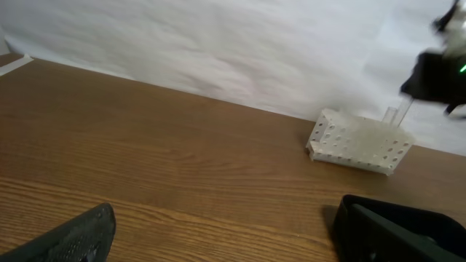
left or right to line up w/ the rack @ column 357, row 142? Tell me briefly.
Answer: Right, as far as I can tell.
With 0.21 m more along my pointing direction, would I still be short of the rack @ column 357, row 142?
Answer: Yes.
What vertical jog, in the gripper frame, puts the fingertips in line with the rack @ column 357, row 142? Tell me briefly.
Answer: Move the gripper 0.152 m down.
